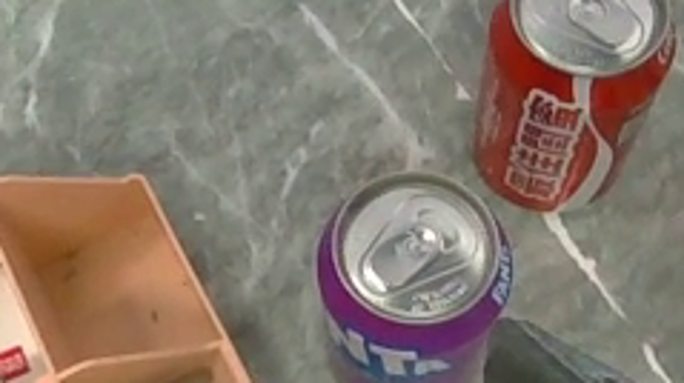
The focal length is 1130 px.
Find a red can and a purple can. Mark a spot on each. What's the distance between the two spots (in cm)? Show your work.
Red can: at (579, 38), depth ≈ 39.0 cm
Purple can: at (413, 258), depth ≈ 36.5 cm
Gap in the image plane ≈ 9.8 cm
Depth gap = 39.0 − 36.5 = 2.5 cm
Distance = √(gap in the image plane² + depth gap²) = √(9.8² + 2.5²) = 10.1 cm
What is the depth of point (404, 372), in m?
0.387
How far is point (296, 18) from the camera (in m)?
0.543
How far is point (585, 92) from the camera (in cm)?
38.9
